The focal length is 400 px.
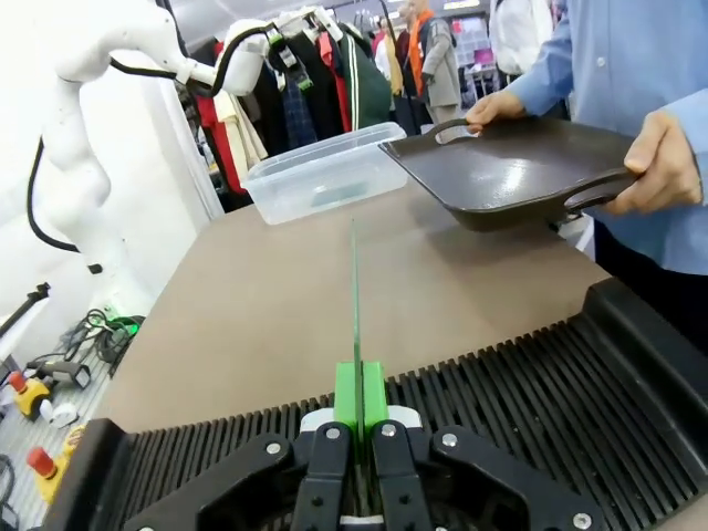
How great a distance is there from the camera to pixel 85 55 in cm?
61.1

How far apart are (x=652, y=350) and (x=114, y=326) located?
961mm

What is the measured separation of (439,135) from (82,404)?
84.8 centimetres

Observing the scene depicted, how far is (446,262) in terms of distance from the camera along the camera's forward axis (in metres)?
0.459

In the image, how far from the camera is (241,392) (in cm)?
35.2

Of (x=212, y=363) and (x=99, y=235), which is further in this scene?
(x=99, y=235)

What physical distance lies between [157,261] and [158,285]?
142mm

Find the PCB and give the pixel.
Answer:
(355, 287)

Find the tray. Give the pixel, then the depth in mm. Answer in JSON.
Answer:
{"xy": [509, 167], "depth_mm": 442}

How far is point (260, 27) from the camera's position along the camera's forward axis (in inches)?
25.80

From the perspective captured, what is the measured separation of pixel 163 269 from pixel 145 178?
482 millimetres

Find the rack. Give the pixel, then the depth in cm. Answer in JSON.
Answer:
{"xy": [531, 388], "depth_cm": 25.4}

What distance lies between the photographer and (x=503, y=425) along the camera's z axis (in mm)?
233

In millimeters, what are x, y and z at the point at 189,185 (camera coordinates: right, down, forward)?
(-854, -456, 1915)

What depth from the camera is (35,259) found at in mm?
1188

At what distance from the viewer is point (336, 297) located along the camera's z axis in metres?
0.462

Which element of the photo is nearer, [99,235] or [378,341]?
[378,341]

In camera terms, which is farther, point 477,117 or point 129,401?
point 477,117

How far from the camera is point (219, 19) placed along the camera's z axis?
171.62 inches

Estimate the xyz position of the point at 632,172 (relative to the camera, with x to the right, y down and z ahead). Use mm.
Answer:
(215, -79, 251)
